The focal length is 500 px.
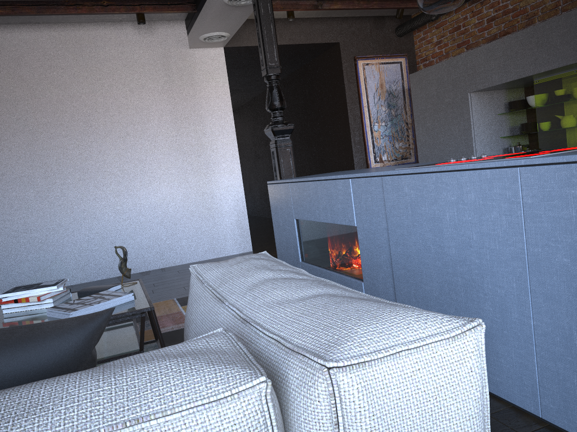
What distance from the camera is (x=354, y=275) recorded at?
2.72 metres

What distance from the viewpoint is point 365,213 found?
8.08 feet

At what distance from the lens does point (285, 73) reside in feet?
25.9

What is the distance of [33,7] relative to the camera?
14.8ft

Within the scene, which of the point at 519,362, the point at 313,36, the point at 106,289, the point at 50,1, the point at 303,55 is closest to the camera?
the point at 519,362

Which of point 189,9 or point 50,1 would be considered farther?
point 189,9

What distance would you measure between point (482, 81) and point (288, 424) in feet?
15.3

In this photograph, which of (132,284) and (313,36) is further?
(313,36)

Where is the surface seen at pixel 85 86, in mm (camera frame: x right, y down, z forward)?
(-2154, -1406, 5300)

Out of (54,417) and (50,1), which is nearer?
(54,417)

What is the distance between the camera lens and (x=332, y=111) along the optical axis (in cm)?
680

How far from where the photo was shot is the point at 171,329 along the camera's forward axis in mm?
3142

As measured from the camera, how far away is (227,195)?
5888 millimetres

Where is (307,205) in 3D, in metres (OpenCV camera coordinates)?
(0.12, -0.09, 3.14)

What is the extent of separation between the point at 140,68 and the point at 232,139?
127 centimetres

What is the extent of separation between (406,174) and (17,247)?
4508 millimetres

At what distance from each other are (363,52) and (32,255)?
4.59 meters

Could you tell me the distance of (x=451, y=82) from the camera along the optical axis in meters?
5.11

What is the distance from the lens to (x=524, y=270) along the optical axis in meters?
1.56

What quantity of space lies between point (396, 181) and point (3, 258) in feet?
14.8

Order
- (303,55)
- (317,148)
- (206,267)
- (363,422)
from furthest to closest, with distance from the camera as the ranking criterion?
(317,148) → (303,55) → (206,267) → (363,422)

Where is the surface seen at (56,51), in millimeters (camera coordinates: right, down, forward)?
(-2408, -1745, 5188)

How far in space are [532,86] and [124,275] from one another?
173 inches
